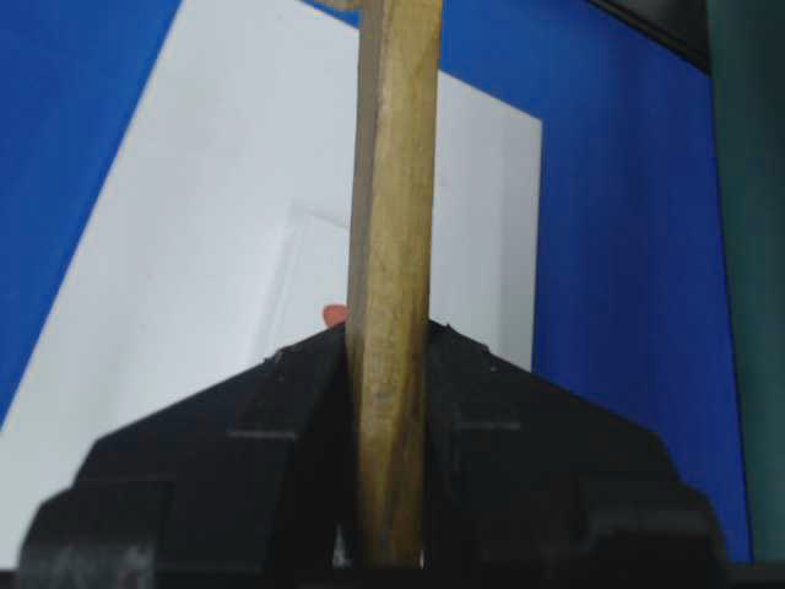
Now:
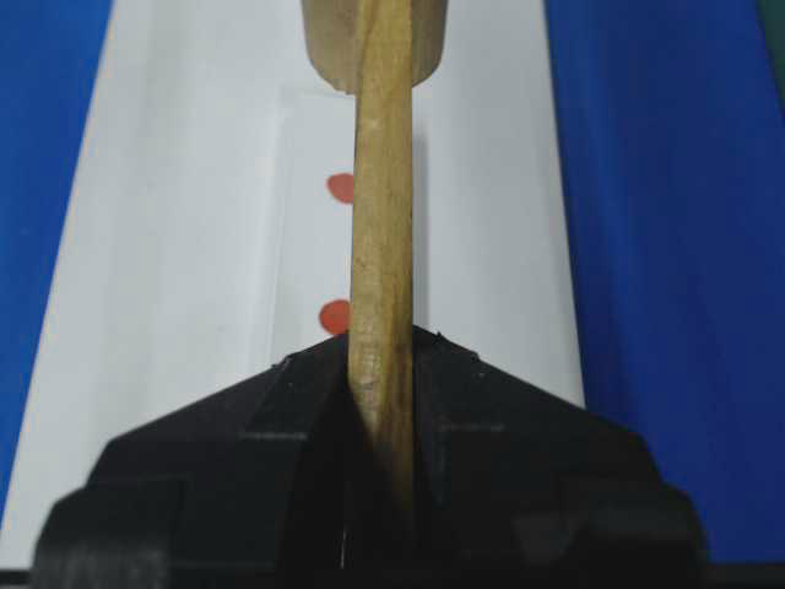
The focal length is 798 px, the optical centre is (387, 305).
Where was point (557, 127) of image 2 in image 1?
[540, 277]
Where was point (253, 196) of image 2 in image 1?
[247, 282]
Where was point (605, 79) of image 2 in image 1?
[589, 241]
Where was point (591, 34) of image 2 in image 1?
[584, 197]
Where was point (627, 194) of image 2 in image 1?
[591, 356]
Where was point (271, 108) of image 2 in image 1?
[282, 197]
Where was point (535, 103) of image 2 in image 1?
[524, 250]
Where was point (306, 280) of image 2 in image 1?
hidden
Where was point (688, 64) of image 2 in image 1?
[662, 245]
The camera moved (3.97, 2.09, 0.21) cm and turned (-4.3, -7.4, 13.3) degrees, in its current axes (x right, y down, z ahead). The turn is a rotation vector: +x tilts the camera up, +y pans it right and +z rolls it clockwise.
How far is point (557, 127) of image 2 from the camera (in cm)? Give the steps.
Match in image 1: (540, 277)
Lens distortion: small
With the camera's turn undone = (540, 277) rotated by (4.3, 7.4, -13.3) degrees = (633, 167)
Parallax in x = 633 - 557 = 76 px
Pixels from centre = 633 - 387 = 246 px
Depth = (focal length * move right - pixels from centre * move ahead) / parallax = (798 * 3.97 - 246 * 0.21) / 76 = (3168.06 - 51.66) / 76 = 3116.4 / 76 = 41.0 cm
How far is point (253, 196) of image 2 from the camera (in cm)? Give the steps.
Match in image 1: (247, 282)
Lens distortion: small
With the camera's turn undone = (247, 282) rotated by (4.3, 7.4, -13.3) degrees = (342, 244)
Parallax in x = 342 - 253 = 89 px
Pixels from centre = 342 - 387 = -45 px
Depth = (focal length * move right - pixels from centre * move ahead) / parallax = (798 * 3.97 - (-45) * 0.21) / 89 = (3168.06 - (-9.45)) / 89 = 3177.51 / 89 = 35.7 cm
